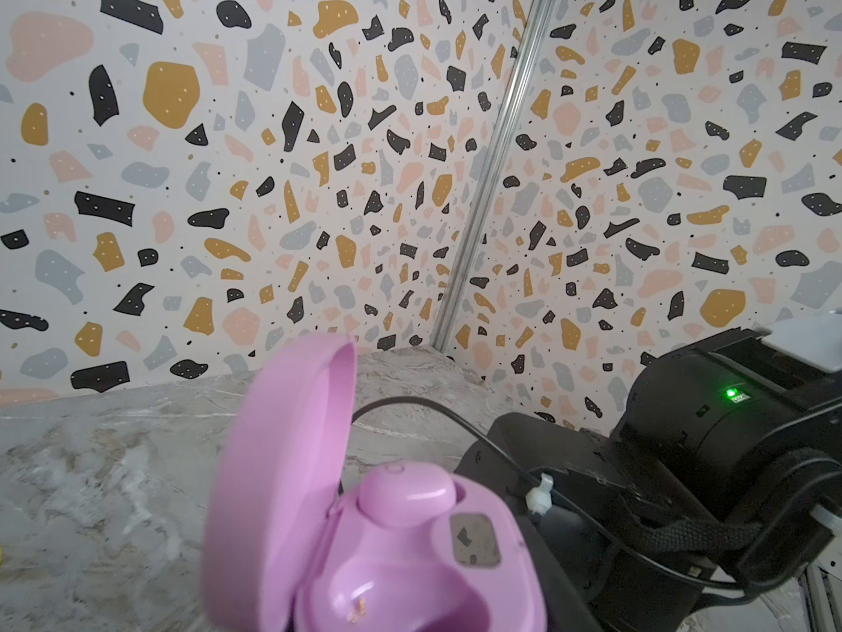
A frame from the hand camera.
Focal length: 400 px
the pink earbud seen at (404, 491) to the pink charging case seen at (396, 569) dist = 1.5cm
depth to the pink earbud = 8.2cm
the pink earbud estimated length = 2.0cm
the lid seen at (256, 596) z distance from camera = 5.2cm
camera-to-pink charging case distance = 6.9cm
